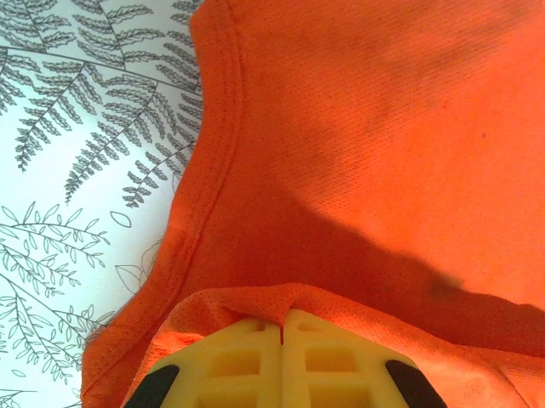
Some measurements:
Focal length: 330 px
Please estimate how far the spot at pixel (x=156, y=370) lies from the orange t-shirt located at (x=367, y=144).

0.106 m.

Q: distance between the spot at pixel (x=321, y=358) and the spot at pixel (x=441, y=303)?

0.120 m.

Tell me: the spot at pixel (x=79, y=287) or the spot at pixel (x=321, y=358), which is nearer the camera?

The spot at pixel (x=321, y=358).

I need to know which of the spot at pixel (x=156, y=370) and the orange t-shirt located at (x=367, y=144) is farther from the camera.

The orange t-shirt located at (x=367, y=144).

